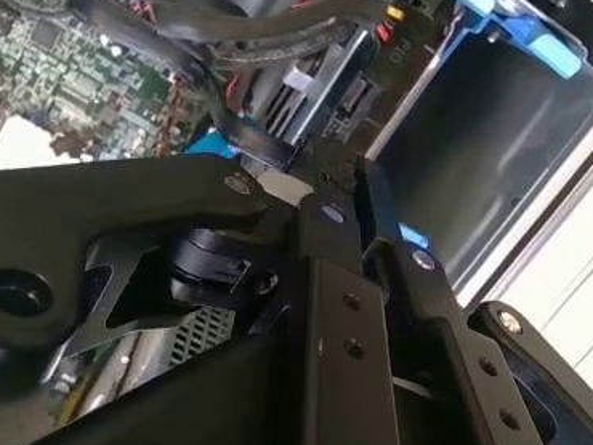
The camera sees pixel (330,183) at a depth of 5.3 in.
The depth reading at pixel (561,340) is 16.1 in.
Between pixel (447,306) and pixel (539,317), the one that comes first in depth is pixel (447,306).
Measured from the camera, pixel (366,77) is 7.4 in away.
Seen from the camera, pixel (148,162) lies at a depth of 4.1 in.
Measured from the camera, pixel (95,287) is 3.7 in away.
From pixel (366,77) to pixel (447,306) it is 3.8 in.
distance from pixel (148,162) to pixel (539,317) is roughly 13.9 in
